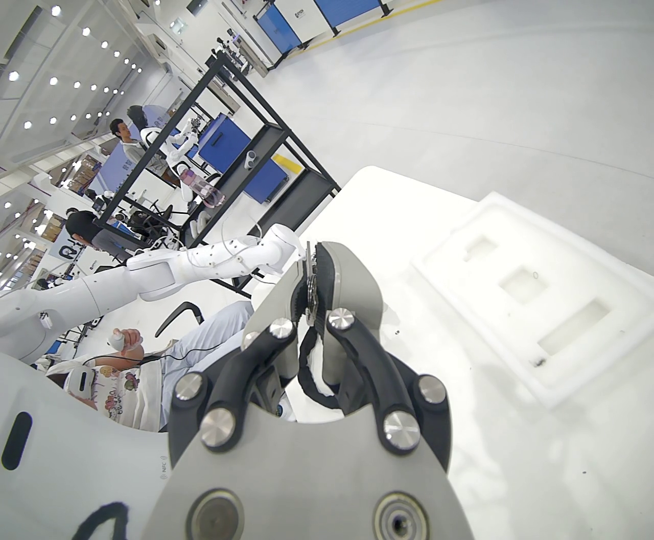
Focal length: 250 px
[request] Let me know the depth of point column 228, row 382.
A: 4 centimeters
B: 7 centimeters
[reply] B
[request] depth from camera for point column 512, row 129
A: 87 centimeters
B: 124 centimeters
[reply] B
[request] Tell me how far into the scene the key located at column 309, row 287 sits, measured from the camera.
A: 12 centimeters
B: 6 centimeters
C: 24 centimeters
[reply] A
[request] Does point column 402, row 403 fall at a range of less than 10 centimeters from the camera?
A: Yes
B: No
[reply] A
